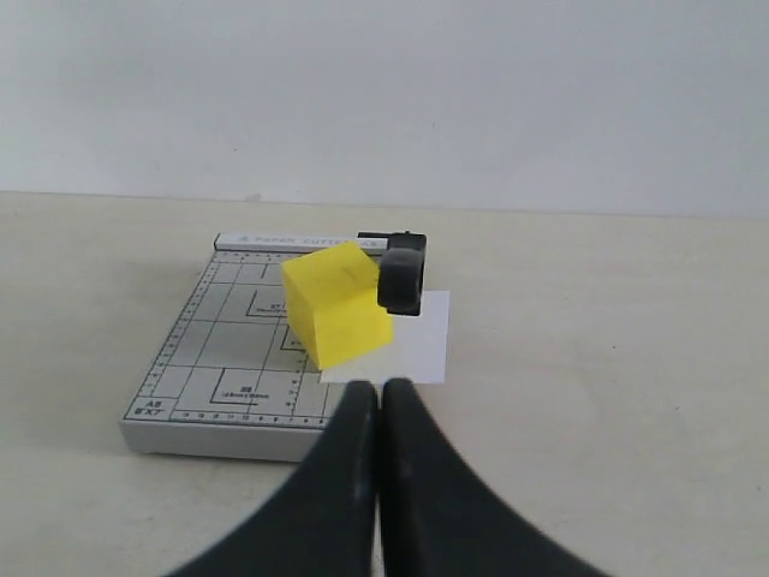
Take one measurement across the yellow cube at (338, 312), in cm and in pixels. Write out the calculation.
True span ≈ 8.4 cm
Edge pixels: (320, 250), (351, 357)
Span in pixels = √((351 - 320)² + (357 - 250)²) = 111 px
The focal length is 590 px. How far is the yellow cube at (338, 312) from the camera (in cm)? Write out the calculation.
Depth = focal length · true span / span in pixels = 590 · 8.4 / 111 = 44.6 cm
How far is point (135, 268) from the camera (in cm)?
60.5
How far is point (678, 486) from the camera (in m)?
0.392
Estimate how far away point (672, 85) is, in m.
0.591
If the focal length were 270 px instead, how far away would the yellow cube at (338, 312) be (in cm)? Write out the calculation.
Depth = focal length · true span / span in pixels = 270 · 8.4 / 111 = 20.4 cm
